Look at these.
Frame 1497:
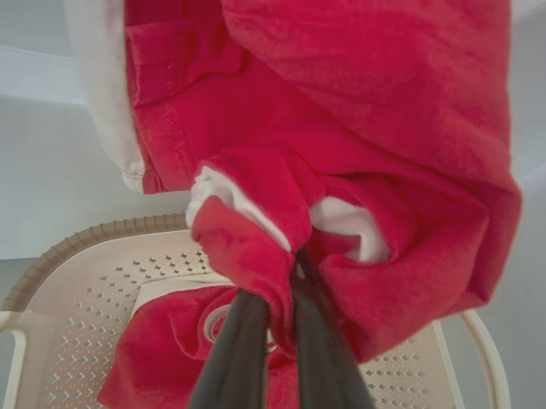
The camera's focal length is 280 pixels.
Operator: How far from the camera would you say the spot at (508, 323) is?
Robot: around 35.1 cm
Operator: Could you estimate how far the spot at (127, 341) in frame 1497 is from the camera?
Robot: around 22.6 cm
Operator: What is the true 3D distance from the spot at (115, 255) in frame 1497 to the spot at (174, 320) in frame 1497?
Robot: around 7.7 cm
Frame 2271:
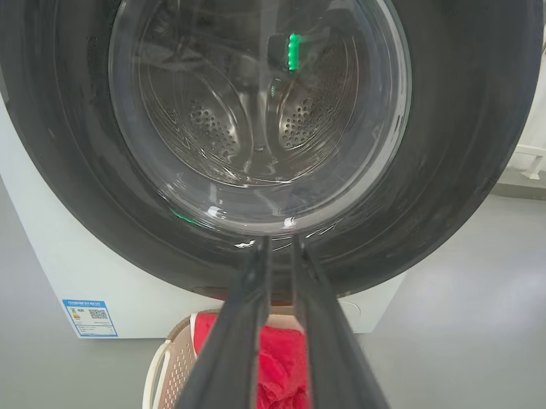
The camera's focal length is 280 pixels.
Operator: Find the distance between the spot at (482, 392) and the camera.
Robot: around 55.6 cm
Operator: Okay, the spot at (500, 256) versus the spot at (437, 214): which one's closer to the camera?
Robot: the spot at (437, 214)
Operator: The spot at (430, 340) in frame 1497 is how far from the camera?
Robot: around 21.0 cm
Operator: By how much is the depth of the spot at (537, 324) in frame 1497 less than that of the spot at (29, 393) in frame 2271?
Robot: 5.7 cm
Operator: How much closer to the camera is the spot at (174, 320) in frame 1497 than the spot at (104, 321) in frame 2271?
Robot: 25.7 cm
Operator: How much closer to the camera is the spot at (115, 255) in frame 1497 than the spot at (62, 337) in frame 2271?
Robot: 30.2 cm
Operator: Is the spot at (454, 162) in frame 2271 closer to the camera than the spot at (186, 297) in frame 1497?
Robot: no
